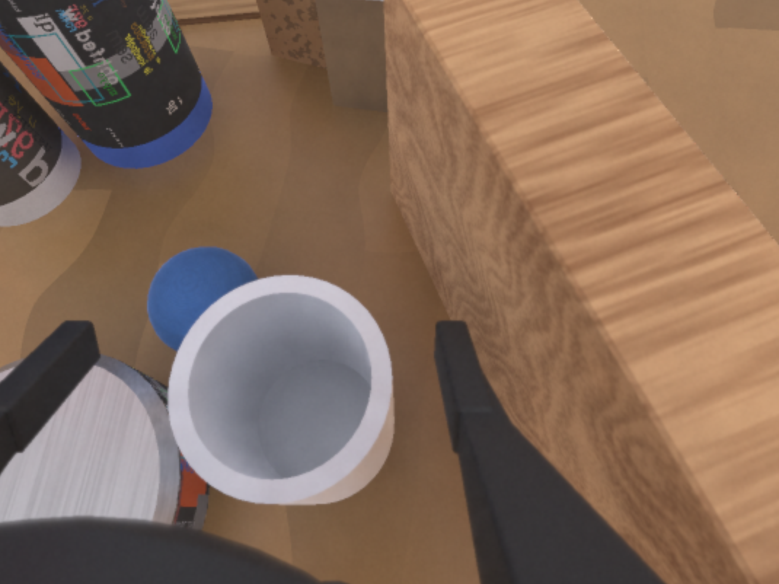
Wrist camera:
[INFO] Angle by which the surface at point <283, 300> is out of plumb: 1°
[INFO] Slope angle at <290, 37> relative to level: 90°
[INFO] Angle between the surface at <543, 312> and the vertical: 0°
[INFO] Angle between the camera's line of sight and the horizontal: 69°
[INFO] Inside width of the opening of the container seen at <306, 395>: 0.043 m
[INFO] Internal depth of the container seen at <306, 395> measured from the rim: 0.065 m
